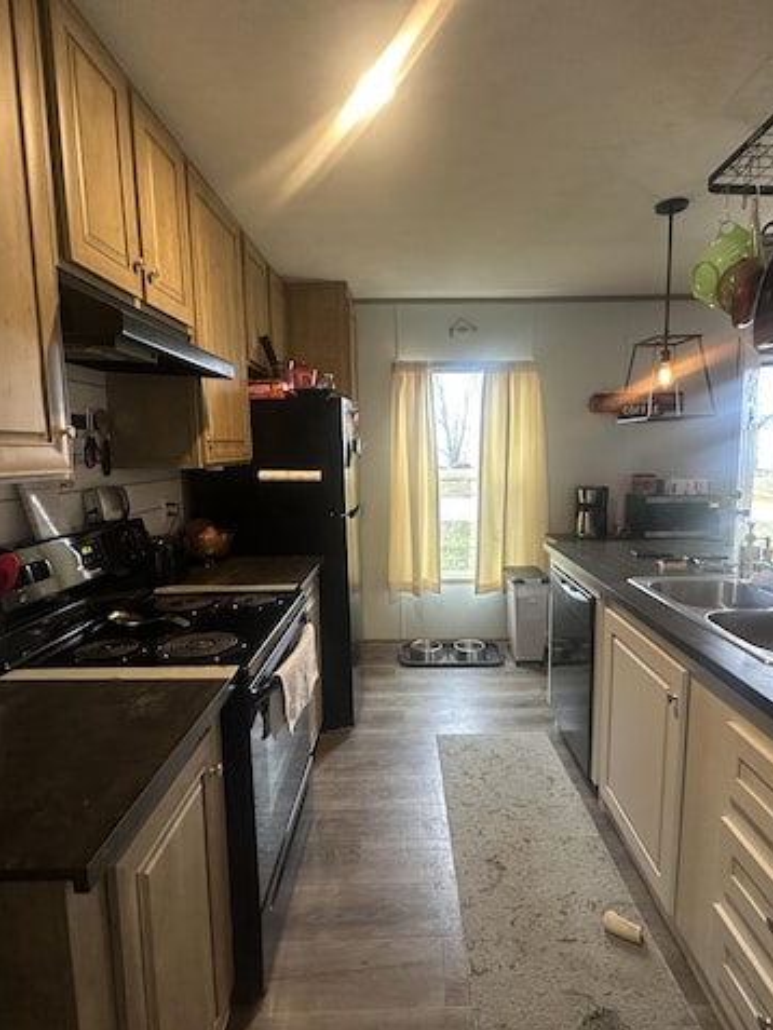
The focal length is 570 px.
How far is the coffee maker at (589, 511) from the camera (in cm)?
385.4
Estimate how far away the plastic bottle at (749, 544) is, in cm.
220.5
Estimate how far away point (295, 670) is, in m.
1.86
